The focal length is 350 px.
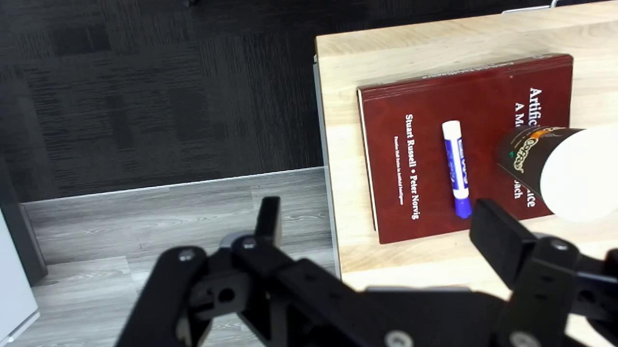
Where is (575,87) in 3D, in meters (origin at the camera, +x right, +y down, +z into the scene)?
(0.333, -0.110, 0.447)

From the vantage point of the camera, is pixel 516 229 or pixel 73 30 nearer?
pixel 516 229

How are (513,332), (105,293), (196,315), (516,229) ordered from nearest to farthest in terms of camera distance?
1. (513,332)
2. (196,315)
3. (516,229)
4. (105,293)

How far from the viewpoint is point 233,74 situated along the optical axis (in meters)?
1.280

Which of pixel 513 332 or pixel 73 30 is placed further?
pixel 73 30

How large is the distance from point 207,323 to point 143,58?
1349 mm

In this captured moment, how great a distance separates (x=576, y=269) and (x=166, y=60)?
53.77 inches

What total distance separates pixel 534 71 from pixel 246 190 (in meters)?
1.134

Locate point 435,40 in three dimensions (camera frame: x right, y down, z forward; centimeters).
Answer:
(14.9, -16.1, 42.5)

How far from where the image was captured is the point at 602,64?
0.439 metres

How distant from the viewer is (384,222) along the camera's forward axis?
0.453 meters

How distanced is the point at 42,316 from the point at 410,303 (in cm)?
193.3

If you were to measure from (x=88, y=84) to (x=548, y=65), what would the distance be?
1.386 meters

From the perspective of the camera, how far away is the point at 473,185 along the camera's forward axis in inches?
17.43

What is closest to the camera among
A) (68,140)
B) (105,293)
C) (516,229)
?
(516,229)

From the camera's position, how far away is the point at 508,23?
0.420 metres

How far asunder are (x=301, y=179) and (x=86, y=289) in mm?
1025

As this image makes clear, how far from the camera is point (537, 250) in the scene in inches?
4.51

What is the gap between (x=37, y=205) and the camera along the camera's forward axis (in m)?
1.380

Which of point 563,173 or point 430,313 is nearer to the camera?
point 430,313

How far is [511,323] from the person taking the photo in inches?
2.94

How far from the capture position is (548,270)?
0.097 meters

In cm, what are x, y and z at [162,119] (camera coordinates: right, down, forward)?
(-54.6, -20.3, 130.7)
